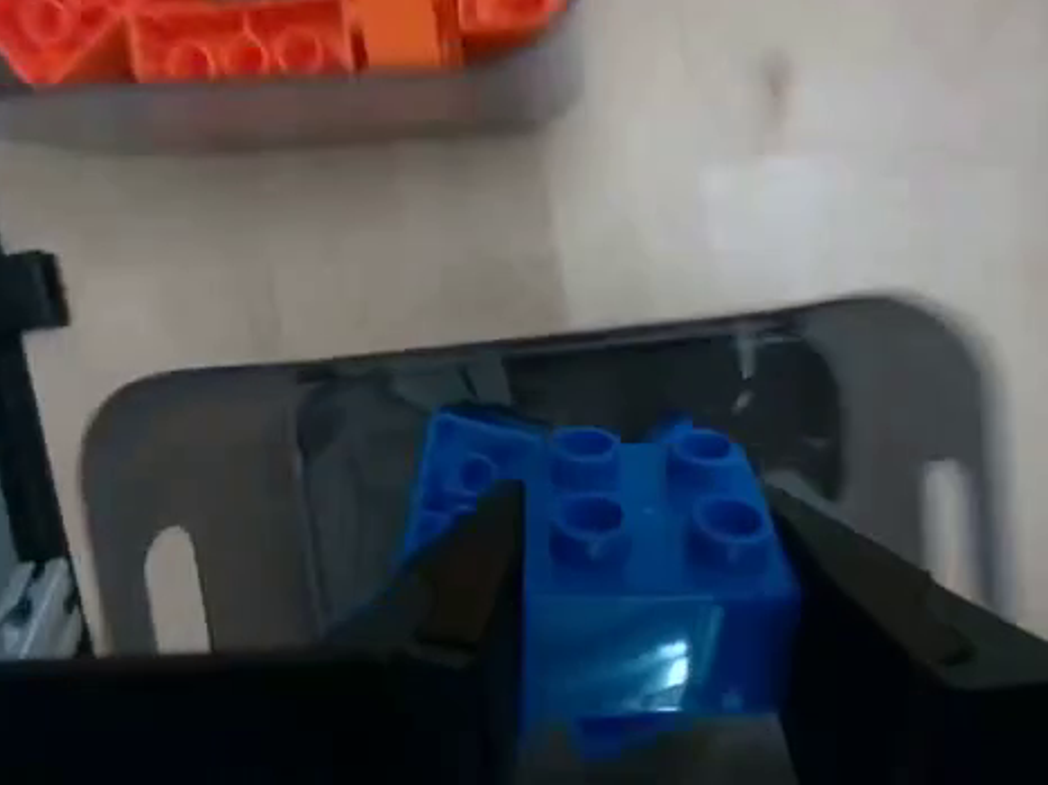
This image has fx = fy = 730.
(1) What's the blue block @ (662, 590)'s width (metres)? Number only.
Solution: 0.030
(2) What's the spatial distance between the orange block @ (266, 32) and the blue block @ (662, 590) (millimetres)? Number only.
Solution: 198
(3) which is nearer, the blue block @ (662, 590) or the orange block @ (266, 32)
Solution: blue block
